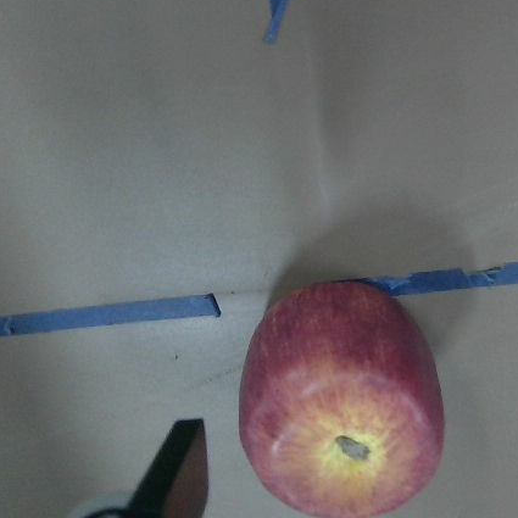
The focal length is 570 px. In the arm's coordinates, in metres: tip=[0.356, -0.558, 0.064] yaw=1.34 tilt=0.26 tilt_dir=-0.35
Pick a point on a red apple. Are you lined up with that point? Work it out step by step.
Red apple: pixel (343, 411)
Going straight down, the gripper lands at: (373, 399)
Offset right in the picture ≈ -0.010 m
Offset up in the picture ≈ -0.003 m
Picture right, in the arm's axes = (cos(yaw), sin(yaw)) = (cos(1.34), sin(1.34)) = (0.229, 0.973)
Picture up, in the arm's axes = (-sin(yaw), cos(yaw)) = (-0.973, 0.229)
Move = offset right × picture right + offset up × picture up = -0.010 × (0.229, 0.973) + (-0.003) × (-0.973, 0.229) = (0.001, -0.010) m
New position = tip + move = (0.356, -0.558) + (0.001, -0.010) = (0.357, -0.568) m
Length of the move = √(0.001² + (-0.010)²) = 0.010 m
Lined up (within 0.02 m)? 0.010 < 0.02, so yes
